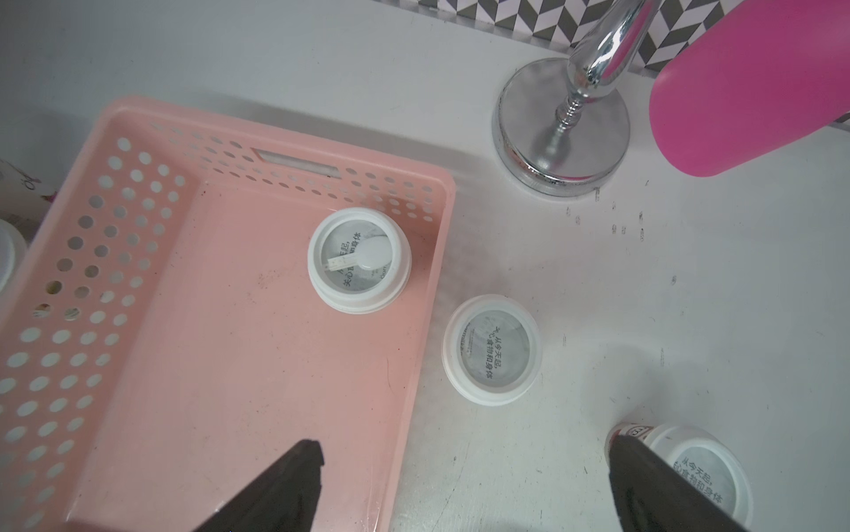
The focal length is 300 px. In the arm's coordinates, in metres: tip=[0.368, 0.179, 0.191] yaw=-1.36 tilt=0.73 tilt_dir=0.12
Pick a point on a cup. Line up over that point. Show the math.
Cup: at (492, 351)
Where the gripper would land: (433, 392)
Offset right in the image: about 0.037 m
Offset up in the image: about 0.032 m
Image right, in the arm's axes = (cos(yaw), sin(yaw)) = (cos(-1.36), sin(-1.36)) = (0.209, -0.978)
Image up, in the arm's axes = (-sin(yaw), cos(yaw)) = (0.978, 0.209)
Move = offset right * image right + offset up * image up = 0.037 * (0.209, -0.978) + 0.032 * (0.978, 0.209) = (0.039, -0.029) m
Target = tip + move = (0.368, 0.179) + (0.039, -0.029) = (0.407, 0.150) m
Length of the move = sqrt(0.039^2 + (-0.029)^2) = 0.049 m
Lined up before moving (within 0.02 m)? 0.049 >= 0.02, so no
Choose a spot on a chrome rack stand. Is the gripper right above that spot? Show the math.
Chrome rack stand: at (562, 123)
Where the gripper would land: (433, 392)
Offset right in the image: about 0.131 m
Offset up in the image: about 0.252 m
Image right, in the arm's axes = (cos(yaw), sin(yaw)) = (cos(-1.36), sin(-1.36)) = (0.209, -0.978)
Image up, in the arm's axes = (-sin(yaw), cos(yaw)) = (0.978, 0.209)
Move = offset right * image right + offset up * image up = 0.131 * (0.209, -0.978) + 0.252 * (0.978, 0.209) = (0.274, -0.075) m
Target = tip + move = (0.368, 0.179) + (0.274, -0.075) = (0.642, 0.104) m
Length of the move = sqrt(0.274^2 + (-0.075)^2) = 0.284 m
Lined up (within 0.02 m)? 0.284 >= 0.02, so no
